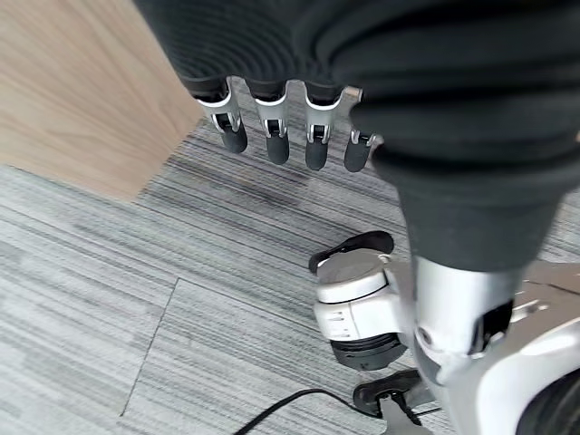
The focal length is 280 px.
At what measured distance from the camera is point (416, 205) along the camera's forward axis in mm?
63

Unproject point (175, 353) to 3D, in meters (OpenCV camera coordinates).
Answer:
(-0.239, 0.240, 0.565)

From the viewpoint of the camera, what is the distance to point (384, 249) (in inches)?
20.95

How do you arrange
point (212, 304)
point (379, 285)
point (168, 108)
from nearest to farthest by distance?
point (379, 285) → point (168, 108) → point (212, 304)

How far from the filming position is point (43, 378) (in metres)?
0.572

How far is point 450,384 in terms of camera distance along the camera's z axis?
144mm

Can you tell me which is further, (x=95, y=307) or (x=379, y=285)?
(x=95, y=307)

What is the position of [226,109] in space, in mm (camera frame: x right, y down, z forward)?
(-35, -63, 144)

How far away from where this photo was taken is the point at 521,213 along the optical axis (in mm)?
51

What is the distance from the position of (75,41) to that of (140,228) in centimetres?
36.4

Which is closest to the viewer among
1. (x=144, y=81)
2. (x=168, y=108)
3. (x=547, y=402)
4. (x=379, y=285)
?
(x=547, y=402)

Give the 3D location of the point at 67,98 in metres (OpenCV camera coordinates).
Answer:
(-0.268, -0.158, 0.333)

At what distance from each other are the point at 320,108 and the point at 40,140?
371mm

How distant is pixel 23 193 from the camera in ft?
2.022

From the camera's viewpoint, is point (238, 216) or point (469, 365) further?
point (238, 216)

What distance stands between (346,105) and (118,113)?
1.381 ft

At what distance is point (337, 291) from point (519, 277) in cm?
19.6

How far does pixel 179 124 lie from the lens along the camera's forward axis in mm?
536

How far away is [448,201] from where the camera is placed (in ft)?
0.181

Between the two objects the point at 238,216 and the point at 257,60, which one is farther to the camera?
the point at 238,216

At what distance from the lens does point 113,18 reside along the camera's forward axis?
0.319 meters

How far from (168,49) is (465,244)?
9.3cm

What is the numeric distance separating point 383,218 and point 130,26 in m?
0.495
